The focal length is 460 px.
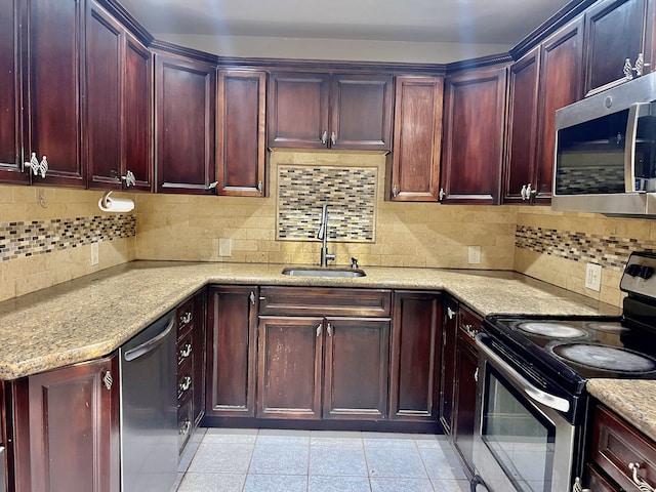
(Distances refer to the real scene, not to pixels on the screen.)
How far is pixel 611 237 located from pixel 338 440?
1.75 meters

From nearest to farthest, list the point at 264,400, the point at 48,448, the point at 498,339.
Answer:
1. the point at 48,448
2. the point at 498,339
3. the point at 264,400

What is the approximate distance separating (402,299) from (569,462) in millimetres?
1392

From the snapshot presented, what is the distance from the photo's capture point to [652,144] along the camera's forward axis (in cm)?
133

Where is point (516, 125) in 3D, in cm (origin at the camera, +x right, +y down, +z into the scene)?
(103, -66, 251)

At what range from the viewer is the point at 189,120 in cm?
272

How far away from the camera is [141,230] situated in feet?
10.2

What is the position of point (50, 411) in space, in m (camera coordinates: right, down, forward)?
(-0.77, 0.46, 1.29)

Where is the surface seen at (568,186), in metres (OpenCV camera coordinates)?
(0.94, -0.23, 1.80)

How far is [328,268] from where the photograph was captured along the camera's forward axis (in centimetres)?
302

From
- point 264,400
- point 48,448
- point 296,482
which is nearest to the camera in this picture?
point 48,448

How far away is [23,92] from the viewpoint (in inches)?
57.5

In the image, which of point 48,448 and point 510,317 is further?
point 510,317

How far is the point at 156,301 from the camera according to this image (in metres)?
1.91

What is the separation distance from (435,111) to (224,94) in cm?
128

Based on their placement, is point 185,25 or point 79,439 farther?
point 185,25

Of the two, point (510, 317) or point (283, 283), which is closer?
point (510, 317)

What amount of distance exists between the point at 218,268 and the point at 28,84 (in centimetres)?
158

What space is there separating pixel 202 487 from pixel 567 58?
253 cm

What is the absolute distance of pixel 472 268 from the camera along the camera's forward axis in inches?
125

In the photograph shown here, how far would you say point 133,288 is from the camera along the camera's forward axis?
2168 millimetres

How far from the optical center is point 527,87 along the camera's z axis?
2.39 meters

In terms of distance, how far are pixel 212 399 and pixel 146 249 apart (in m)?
1.14
